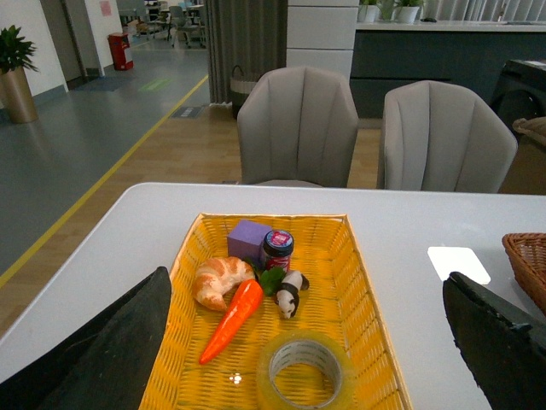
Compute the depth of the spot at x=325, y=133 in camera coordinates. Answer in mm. Depth: 1241 millimeters.
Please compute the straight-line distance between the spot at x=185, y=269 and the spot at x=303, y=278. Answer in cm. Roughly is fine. Close to 18 centimeters.
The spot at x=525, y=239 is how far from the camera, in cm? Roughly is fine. 59 centimeters from the camera.
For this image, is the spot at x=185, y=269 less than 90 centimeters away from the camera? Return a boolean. True
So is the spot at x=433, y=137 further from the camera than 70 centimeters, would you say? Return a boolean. True
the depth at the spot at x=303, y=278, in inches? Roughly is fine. 21 inches.
